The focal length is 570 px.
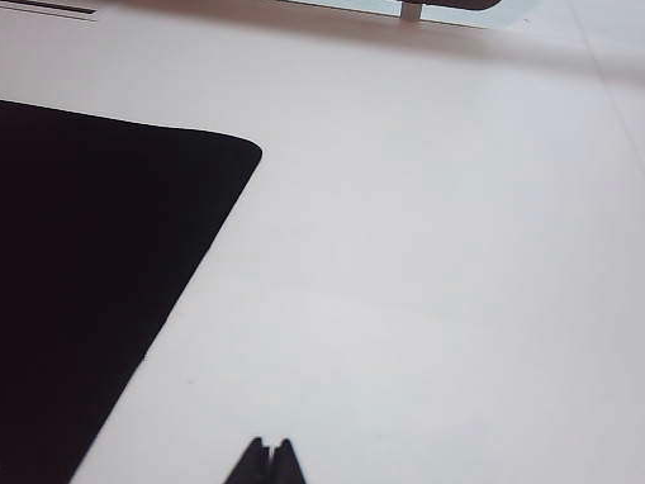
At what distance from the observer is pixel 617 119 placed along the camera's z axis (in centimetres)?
49.4

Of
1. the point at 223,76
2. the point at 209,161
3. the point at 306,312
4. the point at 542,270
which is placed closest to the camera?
the point at 306,312

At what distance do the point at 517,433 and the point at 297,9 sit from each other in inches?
22.09

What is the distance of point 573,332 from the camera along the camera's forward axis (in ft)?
0.948

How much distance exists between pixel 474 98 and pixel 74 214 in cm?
34.7

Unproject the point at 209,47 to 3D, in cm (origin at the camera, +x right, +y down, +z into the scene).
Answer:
(-10.8, -18.6, 55.2)

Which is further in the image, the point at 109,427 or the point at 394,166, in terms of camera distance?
the point at 394,166

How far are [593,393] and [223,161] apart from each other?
25.8 centimetres

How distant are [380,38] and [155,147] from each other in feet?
1.048

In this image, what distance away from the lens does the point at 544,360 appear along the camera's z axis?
273 millimetres

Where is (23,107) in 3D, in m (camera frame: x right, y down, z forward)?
(-0.219, -0.099, 0.427)

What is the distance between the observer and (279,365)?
0.847 ft

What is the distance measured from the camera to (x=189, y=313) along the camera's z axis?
279 mm

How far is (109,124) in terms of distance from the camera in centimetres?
41.5

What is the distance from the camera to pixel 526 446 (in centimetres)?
23.5

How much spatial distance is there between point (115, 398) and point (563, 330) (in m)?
0.212

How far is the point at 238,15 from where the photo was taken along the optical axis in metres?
0.633

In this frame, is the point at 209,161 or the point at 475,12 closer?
the point at 209,161

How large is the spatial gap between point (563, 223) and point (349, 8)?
434mm

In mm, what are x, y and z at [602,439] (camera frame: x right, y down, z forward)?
(117, 82, 241)

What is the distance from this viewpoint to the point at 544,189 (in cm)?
39.5

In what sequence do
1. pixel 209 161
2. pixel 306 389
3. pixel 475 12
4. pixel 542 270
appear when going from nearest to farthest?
pixel 306 389 → pixel 542 270 → pixel 209 161 → pixel 475 12

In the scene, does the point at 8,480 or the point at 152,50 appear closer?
the point at 8,480
